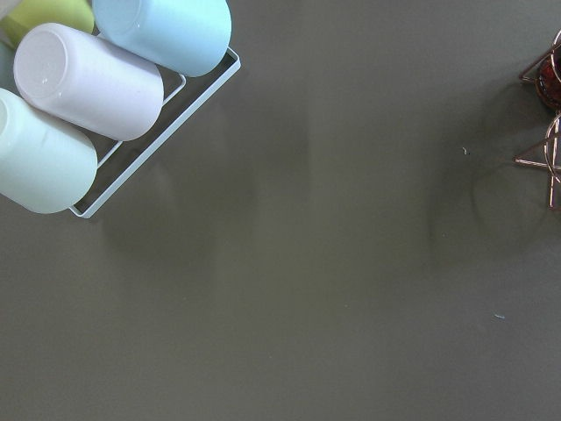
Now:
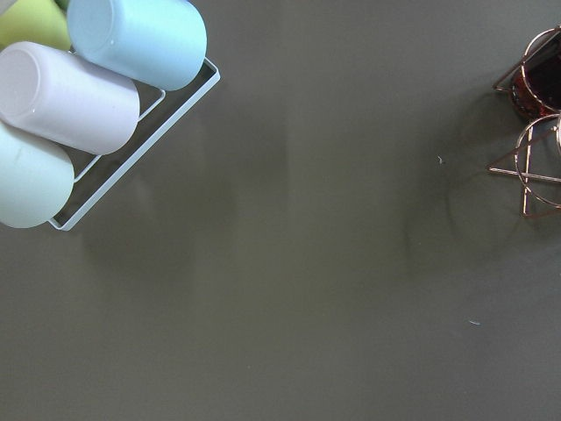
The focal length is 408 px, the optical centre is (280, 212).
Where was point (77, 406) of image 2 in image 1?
[96, 393]
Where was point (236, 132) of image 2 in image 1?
[257, 121]
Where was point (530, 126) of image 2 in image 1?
[557, 118]
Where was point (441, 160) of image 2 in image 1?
[466, 151]
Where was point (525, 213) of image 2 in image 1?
[552, 206]
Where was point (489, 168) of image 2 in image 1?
[515, 160]
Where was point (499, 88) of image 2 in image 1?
[525, 78]
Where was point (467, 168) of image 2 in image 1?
[492, 160]
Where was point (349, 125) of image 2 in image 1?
[372, 115]
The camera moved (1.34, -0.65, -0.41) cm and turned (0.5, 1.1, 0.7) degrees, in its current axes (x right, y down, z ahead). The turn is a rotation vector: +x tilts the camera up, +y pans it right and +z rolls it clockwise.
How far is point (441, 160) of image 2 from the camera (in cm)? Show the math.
Match in image 1: (466, 151)
Lens distortion: small
Corrected for the turn = (466, 151) rotated by (-0.5, -1.1, -0.7) degrees = (456, 153)
Parallax in x = 456 - 441 = 15 px
Pixels from centre = 456 - 280 = 176 px
Depth = (focal length * move right - pixels from centre * move ahead) / parallax = (408 * 1.34 - 176 * (-0.41)) / 15 = (546.72 - (-72.16)) / 15 = 618.88 / 15 = 41.3 cm
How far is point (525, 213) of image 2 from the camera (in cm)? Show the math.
Match in image 1: (552, 206)
Lens distortion: small
Corrected for the turn = (552, 206) rotated by (-0.5, -1.1, -0.7) degrees = (541, 206)
Parallax in x = 541 - 525 = 16 px
Pixels from centre = 541 - 280 = 261 px
Depth = (focal length * move right - pixels from centre * move ahead) / parallax = (408 * 1.34 - 261 * (-0.41)) / 16 = (546.72 - (-107.01)) / 16 = 653.73 / 16 = 40.9 cm
